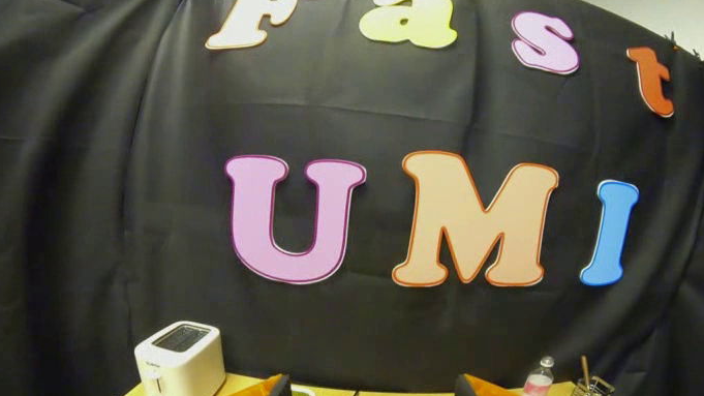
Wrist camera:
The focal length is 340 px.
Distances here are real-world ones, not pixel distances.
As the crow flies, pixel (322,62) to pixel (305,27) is 0.13 metres.
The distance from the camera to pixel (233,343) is 0.66 metres.
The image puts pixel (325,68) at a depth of 0.66 metres.
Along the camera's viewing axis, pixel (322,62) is 0.66 metres out.
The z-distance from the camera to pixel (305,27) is 0.67 metres.
